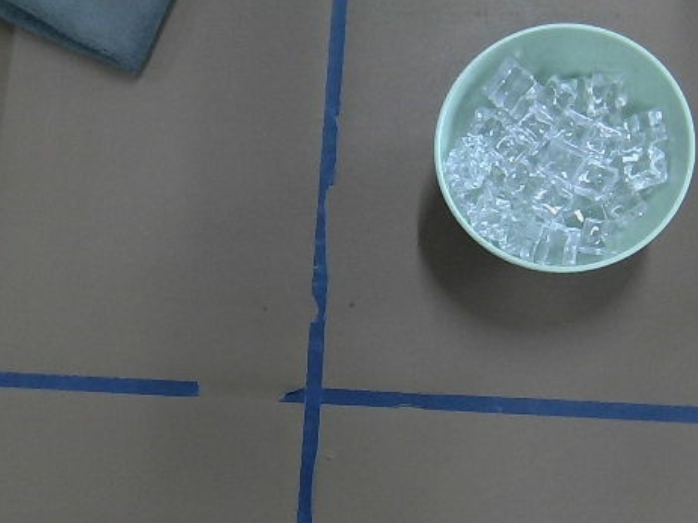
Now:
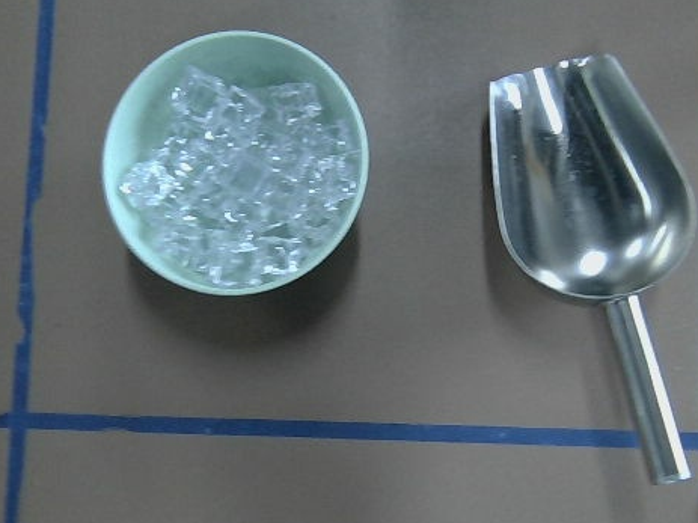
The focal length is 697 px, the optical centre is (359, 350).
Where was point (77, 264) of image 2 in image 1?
[370, 248]
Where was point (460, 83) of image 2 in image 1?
out of view
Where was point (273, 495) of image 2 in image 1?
[564, 474]
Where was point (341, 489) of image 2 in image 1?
[633, 469]
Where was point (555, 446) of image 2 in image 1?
out of view
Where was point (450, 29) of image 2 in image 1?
out of view
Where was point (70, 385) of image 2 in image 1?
[362, 363]
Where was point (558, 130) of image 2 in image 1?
out of view
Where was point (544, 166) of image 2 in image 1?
out of view
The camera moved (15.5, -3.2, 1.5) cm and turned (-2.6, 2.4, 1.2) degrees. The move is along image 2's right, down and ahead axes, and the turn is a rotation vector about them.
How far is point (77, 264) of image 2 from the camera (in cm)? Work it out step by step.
In image 1: (370, 248)
Lens distortion: small
Corrected for the turn = (370, 248) rotated by (2.6, -2.4, -1.2) degrees = (338, 216)
Parallax in x = 338 − 77 = 261 px
Pixels from centre = 338 − 359 = -21 px
Depth = (focal length × move right − pixels from centre × move ahead) ÷ parallax = (697 × 15.5 − (-21) × 1.5) ÷ 261 = (10803.5 − (-31.5)) ÷ 261 = 10835 ÷ 261 = 41.5 cm
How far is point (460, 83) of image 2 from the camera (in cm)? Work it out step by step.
In image 1: out of view, so can't triangulate
Estimated depth ≈ 40.9 cm
